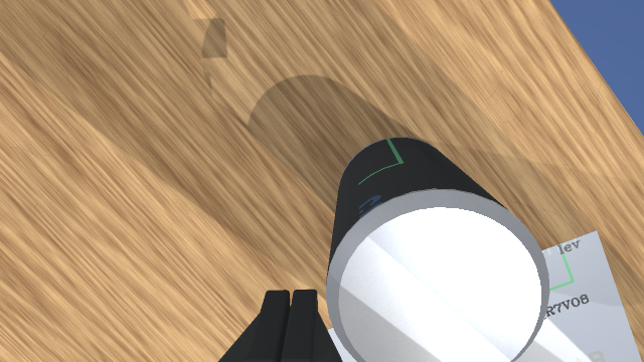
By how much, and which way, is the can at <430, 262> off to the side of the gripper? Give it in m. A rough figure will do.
Right 0.04 m.
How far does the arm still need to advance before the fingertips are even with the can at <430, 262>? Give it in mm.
Roughly 35 mm.
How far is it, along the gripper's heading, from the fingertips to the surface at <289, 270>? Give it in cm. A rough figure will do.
Roughly 16 cm.
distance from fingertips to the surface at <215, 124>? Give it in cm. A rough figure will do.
Roughly 17 cm.
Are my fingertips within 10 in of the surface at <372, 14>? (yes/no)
Yes.
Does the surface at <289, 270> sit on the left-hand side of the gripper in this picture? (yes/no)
Yes.
